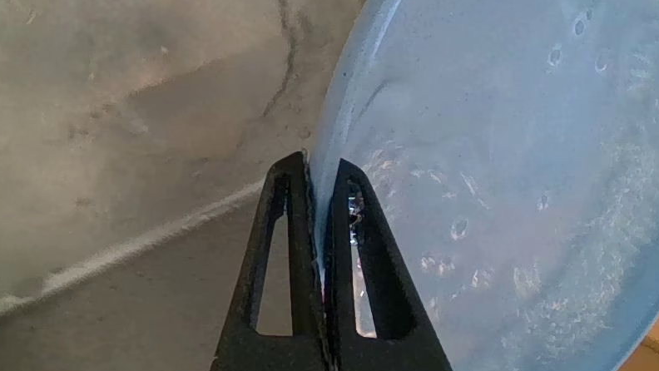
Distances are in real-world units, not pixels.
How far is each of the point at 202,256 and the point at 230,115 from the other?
125 millimetres

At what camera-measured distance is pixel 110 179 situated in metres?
0.42

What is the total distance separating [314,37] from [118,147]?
19.9 cm

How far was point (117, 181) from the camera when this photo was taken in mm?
420

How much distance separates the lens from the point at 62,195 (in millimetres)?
401

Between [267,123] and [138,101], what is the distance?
0.379 feet

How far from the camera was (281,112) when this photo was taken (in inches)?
19.09

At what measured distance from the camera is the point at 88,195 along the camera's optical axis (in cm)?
41.0

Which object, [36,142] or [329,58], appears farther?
[329,58]

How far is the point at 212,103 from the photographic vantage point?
1.472ft

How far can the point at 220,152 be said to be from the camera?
45.8 cm

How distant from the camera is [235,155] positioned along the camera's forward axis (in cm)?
46.5

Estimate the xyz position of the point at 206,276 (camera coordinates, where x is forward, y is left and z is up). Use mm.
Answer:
(389, 90, -67)

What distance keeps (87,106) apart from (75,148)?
34 millimetres

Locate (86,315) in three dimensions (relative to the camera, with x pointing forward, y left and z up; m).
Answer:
(0.370, 0.176, -0.094)

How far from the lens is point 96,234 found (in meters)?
0.42

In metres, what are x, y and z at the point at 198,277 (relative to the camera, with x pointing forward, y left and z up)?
(0.390, 0.097, -0.068)

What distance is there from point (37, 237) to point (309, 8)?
297mm

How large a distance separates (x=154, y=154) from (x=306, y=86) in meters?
0.15

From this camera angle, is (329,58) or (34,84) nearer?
(34,84)
